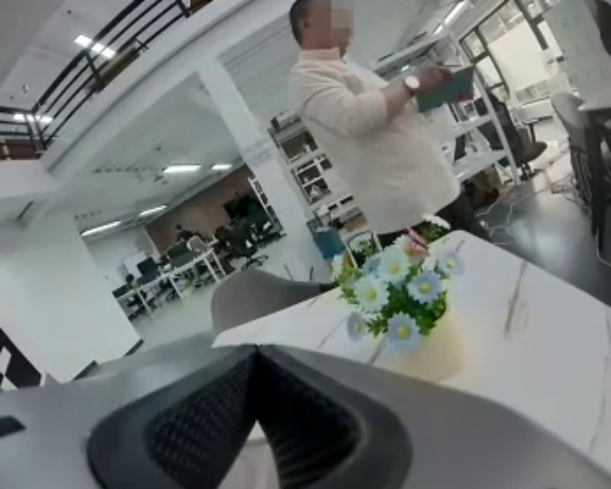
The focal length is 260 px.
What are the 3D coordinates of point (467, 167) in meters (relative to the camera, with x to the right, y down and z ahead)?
(1.586, -0.700, 2.384)

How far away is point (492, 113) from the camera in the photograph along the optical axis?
197.0cm

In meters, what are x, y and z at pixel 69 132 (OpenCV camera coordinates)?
(-2.521, -1.184, 2.030)

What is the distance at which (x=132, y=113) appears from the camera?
2.039 metres

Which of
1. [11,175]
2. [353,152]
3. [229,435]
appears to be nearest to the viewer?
[229,435]

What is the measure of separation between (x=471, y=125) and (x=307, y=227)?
5.714 ft

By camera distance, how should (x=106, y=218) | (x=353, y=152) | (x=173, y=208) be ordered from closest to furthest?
(x=353, y=152) → (x=106, y=218) → (x=173, y=208)

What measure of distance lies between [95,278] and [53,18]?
4201 millimetres

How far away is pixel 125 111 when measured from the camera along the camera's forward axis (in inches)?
79.85

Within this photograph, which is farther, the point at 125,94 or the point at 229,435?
the point at 125,94

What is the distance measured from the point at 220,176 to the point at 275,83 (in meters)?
2.148

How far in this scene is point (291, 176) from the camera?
7.560ft

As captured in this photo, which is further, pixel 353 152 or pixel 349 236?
pixel 349 236

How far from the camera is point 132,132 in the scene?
7.713ft

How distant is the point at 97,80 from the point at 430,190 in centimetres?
337.3

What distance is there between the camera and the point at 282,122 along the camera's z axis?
2.206 m

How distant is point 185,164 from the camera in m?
4.356

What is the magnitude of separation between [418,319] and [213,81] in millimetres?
2424

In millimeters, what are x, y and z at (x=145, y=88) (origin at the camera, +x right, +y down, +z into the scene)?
(-1475, -1468, 1958)

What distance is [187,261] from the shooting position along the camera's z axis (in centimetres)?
470.6

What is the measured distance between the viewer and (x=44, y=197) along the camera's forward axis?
2213 millimetres

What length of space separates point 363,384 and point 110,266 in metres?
5.472

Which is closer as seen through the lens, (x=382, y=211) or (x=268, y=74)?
(x=382, y=211)
